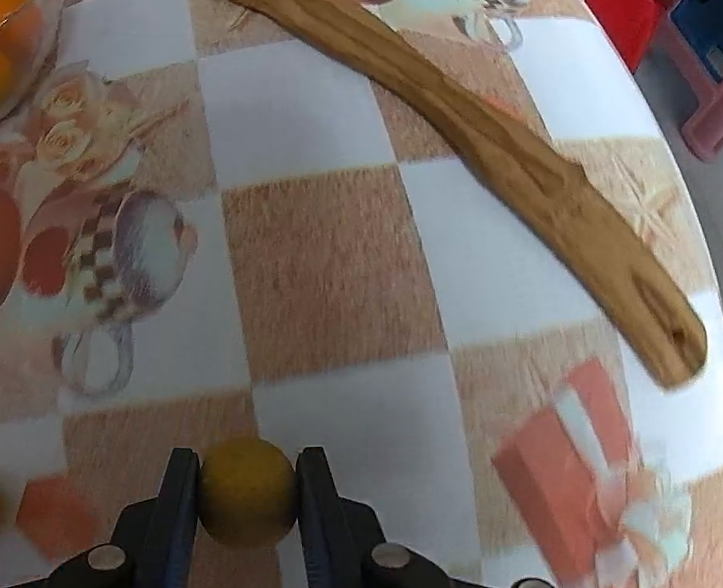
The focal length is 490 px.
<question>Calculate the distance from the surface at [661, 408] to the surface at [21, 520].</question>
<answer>~22.7 centimetres</answer>
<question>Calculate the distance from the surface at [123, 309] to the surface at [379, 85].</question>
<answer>~12.5 centimetres</answer>
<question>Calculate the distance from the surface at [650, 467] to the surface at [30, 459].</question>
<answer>~21.5 centimetres</answer>
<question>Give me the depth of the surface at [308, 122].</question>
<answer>~17.0 centimetres</answer>
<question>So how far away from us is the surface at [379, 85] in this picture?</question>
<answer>~17.8 centimetres</answer>
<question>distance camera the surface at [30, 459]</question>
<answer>~12.7 centimetres</answer>
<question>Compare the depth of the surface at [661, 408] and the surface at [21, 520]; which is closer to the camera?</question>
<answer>The surface at [21, 520]</answer>
